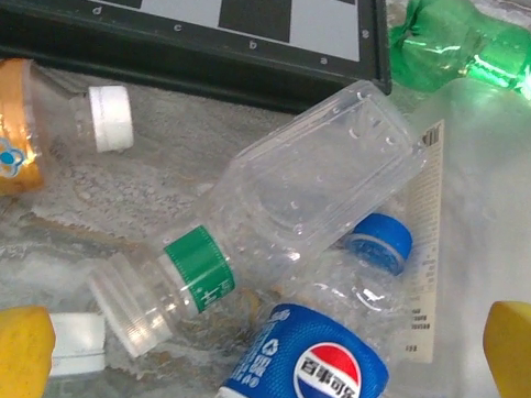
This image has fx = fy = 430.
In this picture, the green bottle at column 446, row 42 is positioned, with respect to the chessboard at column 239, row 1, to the right.
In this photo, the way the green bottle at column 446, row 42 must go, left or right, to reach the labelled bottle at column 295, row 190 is left.
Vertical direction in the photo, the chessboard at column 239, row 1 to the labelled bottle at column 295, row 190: down.
